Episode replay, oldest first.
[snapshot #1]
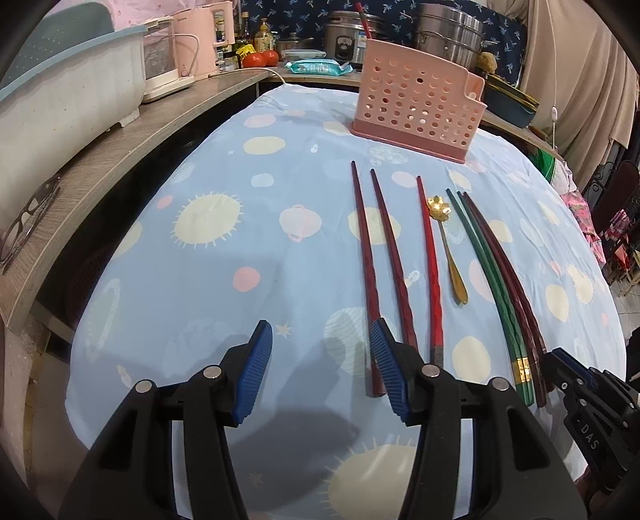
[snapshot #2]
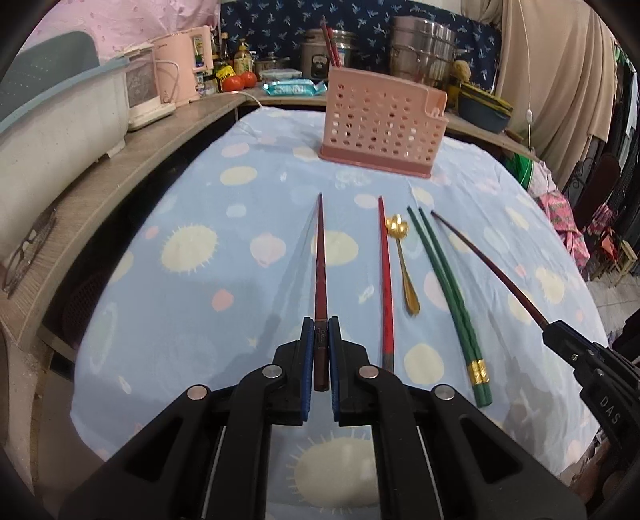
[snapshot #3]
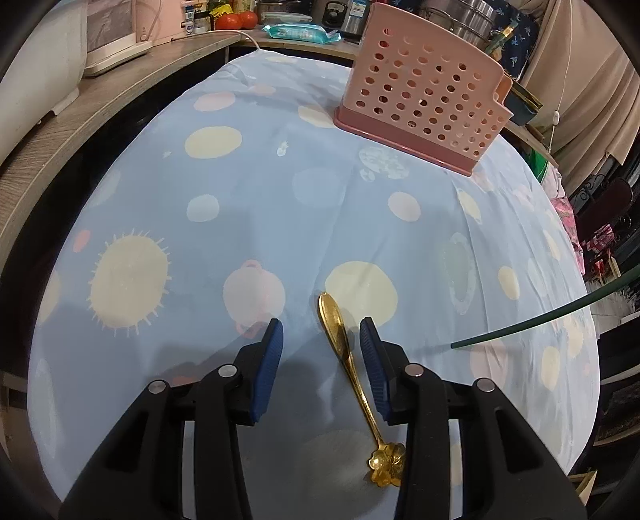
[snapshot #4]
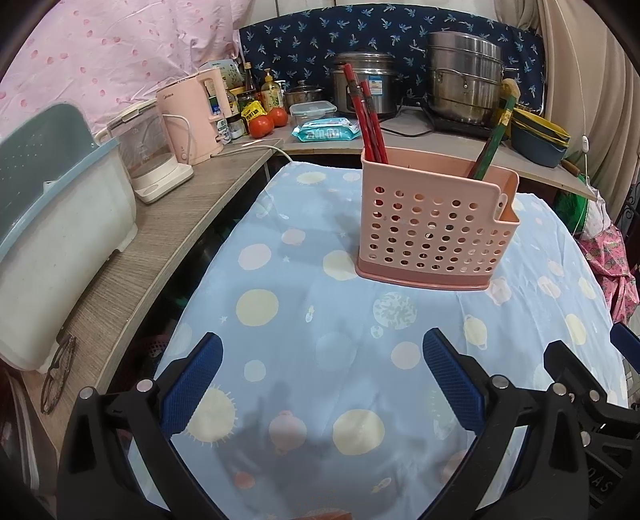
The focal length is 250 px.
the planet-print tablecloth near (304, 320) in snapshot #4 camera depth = 27 cm
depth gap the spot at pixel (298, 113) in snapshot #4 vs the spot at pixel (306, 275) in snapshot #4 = 38 cm
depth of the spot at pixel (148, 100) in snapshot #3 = 21 cm
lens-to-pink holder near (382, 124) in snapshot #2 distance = 31 cm
